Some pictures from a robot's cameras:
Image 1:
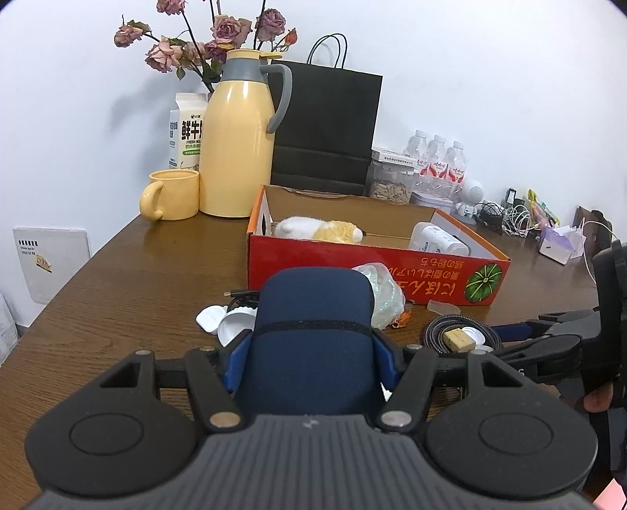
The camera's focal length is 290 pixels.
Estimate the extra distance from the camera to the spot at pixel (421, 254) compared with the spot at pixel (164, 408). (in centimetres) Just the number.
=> 23.8
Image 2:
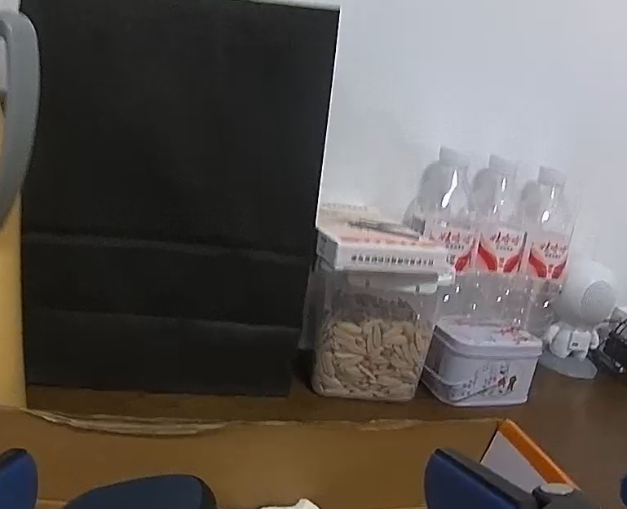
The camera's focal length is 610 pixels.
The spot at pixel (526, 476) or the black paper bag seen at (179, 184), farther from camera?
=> black paper bag seen at (179, 184)
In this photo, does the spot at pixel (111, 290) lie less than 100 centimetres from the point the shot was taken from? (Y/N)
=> Y
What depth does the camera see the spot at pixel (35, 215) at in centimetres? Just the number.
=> 44.4
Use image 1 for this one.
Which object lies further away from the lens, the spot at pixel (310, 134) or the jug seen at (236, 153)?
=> spot at pixel (310, 134)
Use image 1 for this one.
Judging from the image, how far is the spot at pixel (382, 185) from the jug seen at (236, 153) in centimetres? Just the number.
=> 34.9
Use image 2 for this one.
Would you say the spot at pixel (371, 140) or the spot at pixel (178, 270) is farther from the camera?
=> spot at pixel (371, 140)
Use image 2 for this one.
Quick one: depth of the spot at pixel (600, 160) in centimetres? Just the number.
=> 69.0
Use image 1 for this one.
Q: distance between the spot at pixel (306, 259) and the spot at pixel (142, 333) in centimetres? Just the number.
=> 17.1
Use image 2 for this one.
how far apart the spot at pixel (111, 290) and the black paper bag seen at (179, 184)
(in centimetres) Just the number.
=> 10.2
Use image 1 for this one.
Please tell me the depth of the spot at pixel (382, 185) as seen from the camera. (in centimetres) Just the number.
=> 65.7
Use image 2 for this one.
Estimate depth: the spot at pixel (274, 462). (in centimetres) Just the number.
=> 34.0
